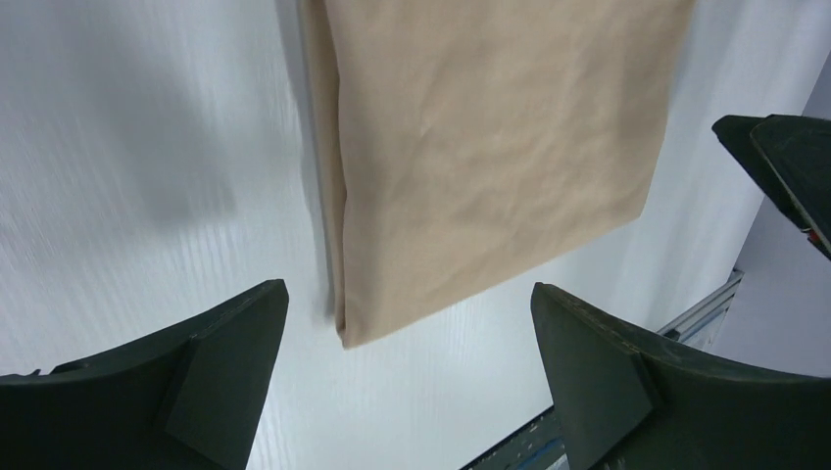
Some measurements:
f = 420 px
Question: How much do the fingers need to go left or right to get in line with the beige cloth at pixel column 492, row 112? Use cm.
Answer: Right 4.5 cm

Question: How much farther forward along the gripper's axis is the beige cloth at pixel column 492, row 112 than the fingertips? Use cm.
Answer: About 11.5 cm

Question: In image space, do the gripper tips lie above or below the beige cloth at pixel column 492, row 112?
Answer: Below

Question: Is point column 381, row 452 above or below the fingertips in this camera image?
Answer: Below

